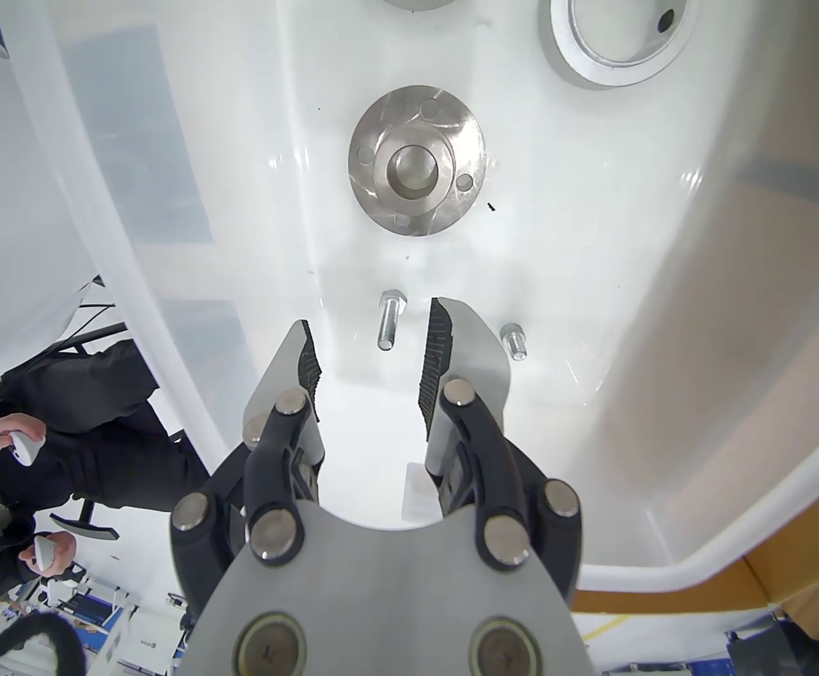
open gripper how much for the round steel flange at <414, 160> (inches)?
2.2 inches
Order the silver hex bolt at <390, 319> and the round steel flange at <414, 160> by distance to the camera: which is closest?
the round steel flange
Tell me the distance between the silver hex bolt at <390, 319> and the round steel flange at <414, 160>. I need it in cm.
7.6 centimeters
